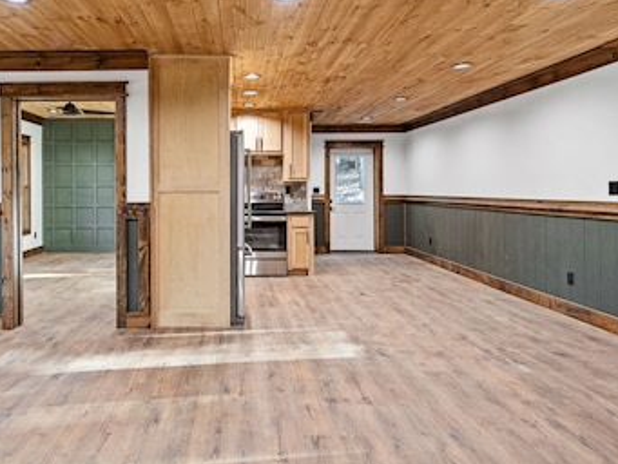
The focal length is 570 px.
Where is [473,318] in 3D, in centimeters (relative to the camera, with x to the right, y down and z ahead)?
(146, 77, 548)

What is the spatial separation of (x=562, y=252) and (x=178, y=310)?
12.1 ft

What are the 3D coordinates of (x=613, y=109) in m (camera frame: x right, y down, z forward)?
(2.53, -1.05, 5.13)

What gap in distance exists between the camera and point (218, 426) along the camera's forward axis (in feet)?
9.35

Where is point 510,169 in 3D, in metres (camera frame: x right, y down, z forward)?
(2.29, -0.74, 6.93)

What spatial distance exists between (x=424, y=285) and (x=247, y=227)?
7.50 ft

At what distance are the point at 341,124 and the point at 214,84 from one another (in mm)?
5526

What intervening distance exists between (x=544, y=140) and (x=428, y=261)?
11.6 feet

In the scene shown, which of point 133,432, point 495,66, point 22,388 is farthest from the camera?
point 495,66

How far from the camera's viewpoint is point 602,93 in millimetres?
5260

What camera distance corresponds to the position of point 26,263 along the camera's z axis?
8457 mm

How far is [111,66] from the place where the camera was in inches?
179

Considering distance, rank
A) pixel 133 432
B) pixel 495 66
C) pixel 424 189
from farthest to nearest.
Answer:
1. pixel 424 189
2. pixel 495 66
3. pixel 133 432

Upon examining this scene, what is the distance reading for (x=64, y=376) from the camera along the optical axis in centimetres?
350

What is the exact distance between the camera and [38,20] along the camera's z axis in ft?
11.7

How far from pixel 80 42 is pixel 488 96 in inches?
201

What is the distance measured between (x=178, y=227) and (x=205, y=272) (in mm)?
450

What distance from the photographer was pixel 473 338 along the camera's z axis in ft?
15.6

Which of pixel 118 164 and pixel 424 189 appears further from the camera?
pixel 424 189

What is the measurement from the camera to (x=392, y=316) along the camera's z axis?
17.8 ft

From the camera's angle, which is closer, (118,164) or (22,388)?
(22,388)

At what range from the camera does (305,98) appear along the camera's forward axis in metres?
7.24

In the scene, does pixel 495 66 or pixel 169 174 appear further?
pixel 495 66
